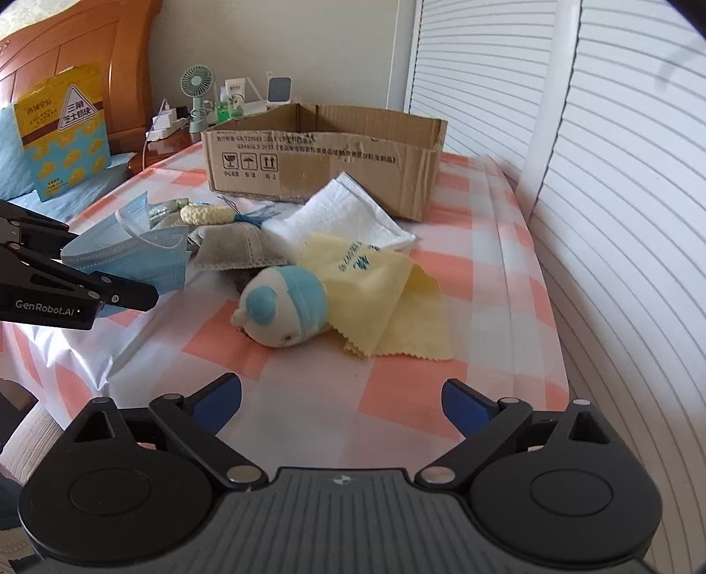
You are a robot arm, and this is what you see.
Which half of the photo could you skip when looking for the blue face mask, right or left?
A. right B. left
A
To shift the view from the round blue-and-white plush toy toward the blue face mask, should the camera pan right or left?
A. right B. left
B
